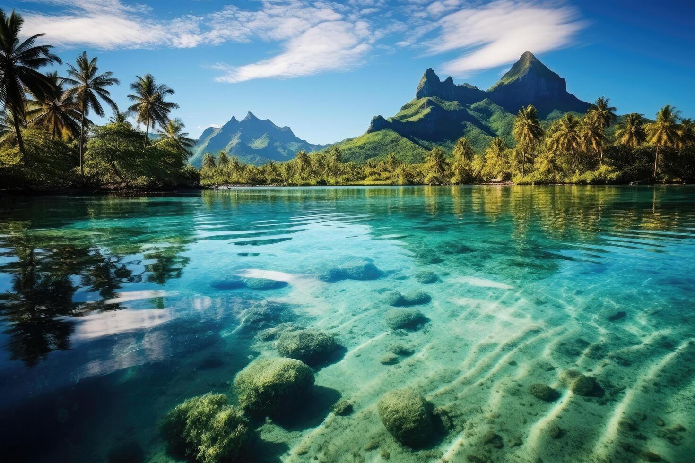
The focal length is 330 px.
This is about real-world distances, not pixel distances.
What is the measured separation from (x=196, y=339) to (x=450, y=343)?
383 centimetres

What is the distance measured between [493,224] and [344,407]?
49.0 ft

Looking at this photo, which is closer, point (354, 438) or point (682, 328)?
point (354, 438)

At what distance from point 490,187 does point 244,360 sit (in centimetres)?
7849

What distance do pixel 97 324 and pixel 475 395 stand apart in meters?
5.72

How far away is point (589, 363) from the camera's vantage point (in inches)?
167

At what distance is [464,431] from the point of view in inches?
127

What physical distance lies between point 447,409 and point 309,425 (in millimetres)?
1470

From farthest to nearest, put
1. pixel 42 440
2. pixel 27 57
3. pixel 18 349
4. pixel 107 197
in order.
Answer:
pixel 107 197, pixel 27 57, pixel 18 349, pixel 42 440

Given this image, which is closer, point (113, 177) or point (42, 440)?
point (42, 440)

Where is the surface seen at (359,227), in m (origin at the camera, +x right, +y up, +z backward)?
(0.58, 0.23, -16.59)

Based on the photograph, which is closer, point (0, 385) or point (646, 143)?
point (0, 385)

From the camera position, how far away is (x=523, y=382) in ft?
12.9

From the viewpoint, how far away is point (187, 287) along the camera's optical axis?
7.30m

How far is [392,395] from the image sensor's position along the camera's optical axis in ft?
11.6

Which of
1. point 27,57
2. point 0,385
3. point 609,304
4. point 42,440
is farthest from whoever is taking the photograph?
point 27,57

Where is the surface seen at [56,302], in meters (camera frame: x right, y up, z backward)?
(-5.40, -1.31, -6.11)

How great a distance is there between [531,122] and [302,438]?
87844 mm

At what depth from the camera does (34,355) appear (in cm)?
431

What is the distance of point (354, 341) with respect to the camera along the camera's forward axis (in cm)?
513

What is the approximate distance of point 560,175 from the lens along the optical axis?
73625mm

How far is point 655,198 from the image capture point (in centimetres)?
3011

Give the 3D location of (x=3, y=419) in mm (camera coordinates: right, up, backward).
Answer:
(-3288, -1797, -3145)
